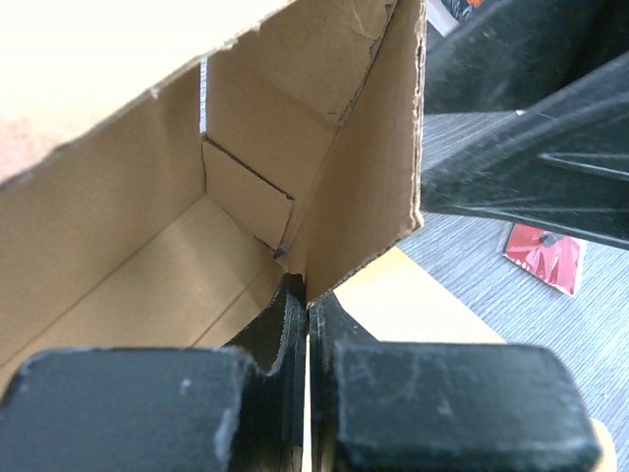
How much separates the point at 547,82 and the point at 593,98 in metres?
0.082

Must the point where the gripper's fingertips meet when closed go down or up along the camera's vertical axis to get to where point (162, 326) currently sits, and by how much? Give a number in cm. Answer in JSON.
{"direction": "down", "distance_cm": 2.9}

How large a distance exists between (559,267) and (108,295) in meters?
0.308

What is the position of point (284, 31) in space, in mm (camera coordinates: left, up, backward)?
(9, 61, -114)

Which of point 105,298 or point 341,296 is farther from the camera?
point 341,296

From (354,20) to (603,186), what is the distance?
3.57 inches

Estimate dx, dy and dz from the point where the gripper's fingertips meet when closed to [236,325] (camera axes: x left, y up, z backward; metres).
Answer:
(0.041, -0.030, -0.065)

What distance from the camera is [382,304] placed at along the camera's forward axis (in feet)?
0.798

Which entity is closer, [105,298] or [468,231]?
[105,298]

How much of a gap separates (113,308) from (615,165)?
220 mm

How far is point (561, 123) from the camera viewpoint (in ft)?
0.336

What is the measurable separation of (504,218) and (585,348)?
216mm

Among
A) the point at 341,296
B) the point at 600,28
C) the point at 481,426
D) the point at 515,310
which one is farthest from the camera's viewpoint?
the point at 515,310

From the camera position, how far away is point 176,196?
20.7 cm

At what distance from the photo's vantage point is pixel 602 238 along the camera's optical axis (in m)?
0.121

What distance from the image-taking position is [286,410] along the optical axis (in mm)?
54

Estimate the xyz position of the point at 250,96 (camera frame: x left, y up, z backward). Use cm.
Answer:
(2.5, 5.3, -14.5)

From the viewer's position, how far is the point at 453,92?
0.166 metres

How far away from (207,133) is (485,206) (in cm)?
12.5

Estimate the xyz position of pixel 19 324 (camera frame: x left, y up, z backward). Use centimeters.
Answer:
(13.1, -3.8, -16.8)

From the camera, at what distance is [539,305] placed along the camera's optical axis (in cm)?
27.8

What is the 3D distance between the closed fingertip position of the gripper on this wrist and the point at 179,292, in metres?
0.097

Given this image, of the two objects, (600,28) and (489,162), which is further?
(600,28)

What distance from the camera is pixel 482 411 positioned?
0.031 metres

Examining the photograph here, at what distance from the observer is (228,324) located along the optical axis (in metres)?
0.213

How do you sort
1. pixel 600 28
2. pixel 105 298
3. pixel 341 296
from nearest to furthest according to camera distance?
pixel 600 28 < pixel 105 298 < pixel 341 296

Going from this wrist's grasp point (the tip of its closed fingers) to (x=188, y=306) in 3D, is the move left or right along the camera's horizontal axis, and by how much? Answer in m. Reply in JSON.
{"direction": "left", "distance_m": 0.067}
